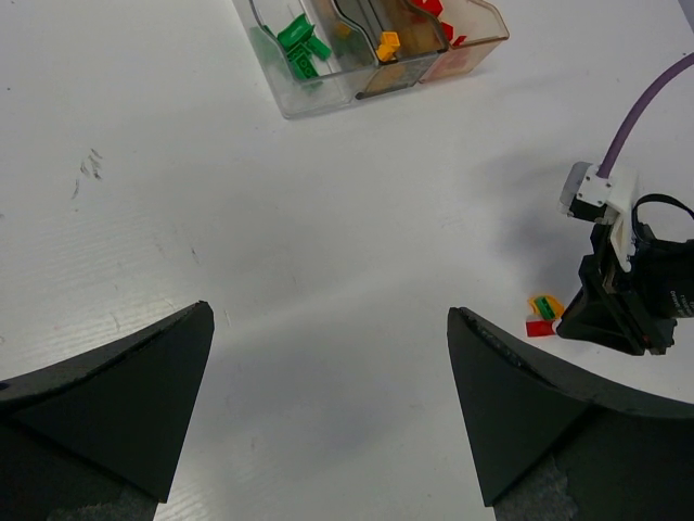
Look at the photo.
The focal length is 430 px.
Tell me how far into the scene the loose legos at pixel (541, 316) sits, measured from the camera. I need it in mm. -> 447
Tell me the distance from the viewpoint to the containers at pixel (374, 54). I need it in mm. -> 365
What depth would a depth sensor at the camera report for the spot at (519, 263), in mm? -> 454
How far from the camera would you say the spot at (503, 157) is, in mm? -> 476
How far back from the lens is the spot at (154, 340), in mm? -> 107
